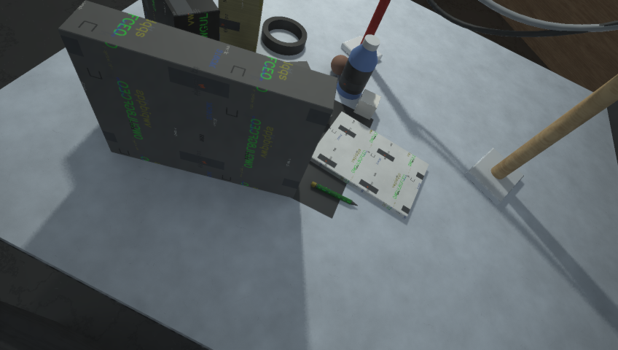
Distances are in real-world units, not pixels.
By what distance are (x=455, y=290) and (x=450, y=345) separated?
84 millimetres

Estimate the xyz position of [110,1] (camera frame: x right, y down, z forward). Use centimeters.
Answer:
(-108.4, -94.9, 181.5)

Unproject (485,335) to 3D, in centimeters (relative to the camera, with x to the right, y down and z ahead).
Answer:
(27.1, 24.5, 51.0)

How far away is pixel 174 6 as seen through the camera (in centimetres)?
39.9

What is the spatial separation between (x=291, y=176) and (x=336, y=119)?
0.679 ft

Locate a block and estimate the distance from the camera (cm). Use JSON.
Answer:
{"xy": [367, 104], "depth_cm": 65.7}

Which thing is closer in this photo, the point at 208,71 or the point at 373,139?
the point at 208,71

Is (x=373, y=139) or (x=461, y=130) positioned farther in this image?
(x=461, y=130)

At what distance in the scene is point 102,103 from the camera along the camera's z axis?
416 millimetres

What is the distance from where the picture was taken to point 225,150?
18.20 inches

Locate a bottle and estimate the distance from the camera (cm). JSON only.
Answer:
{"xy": [358, 68], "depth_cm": 63.5}

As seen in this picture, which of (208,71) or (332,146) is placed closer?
(208,71)

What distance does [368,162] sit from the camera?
612 millimetres

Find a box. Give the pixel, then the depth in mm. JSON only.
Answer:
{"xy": [197, 100], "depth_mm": 386}

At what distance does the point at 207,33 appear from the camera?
1.424 ft

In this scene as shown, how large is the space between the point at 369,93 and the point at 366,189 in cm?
21.0

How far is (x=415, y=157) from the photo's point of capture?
649 millimetres

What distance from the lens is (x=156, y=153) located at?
495 millimetres

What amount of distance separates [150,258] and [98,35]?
27.7 centimetres

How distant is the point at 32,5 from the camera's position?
5.459ft
